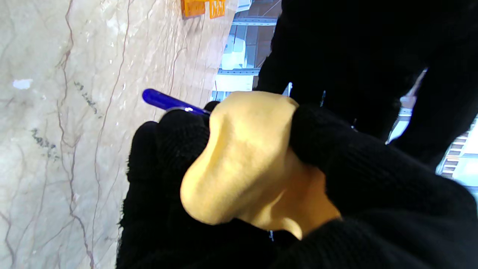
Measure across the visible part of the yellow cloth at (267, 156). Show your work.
True size ~ 5.7 cm
Edges: (256, 225), (277, 95)
Size in the image = sqrt((277 - 256)**2 + (225 - 95)**2) = 132 px
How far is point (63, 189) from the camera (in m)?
0.180
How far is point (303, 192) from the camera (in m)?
0.084
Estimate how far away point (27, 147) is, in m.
0.147
